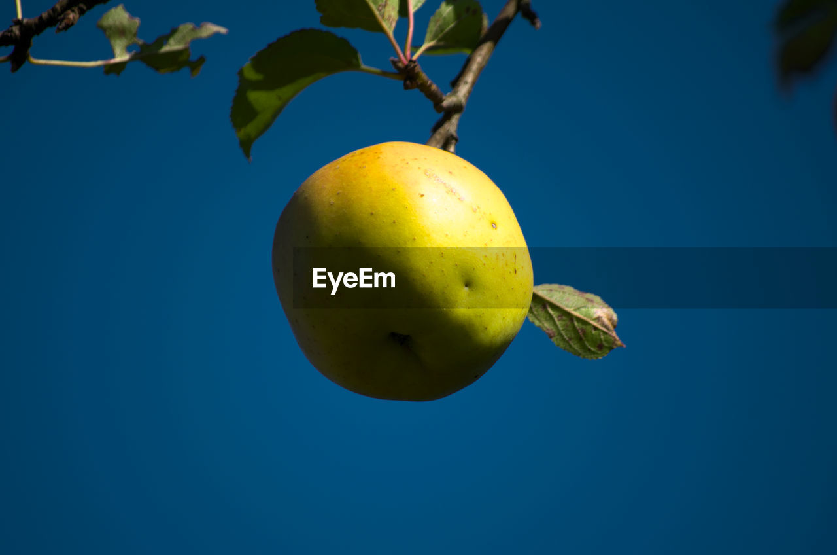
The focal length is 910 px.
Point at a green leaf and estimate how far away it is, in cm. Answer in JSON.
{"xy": [284, 78], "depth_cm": 28.2}
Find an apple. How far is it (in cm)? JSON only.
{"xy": [424, 263], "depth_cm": 23.5}
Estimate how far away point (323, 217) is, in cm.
24.1
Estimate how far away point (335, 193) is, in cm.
24.3
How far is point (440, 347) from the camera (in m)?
0.248
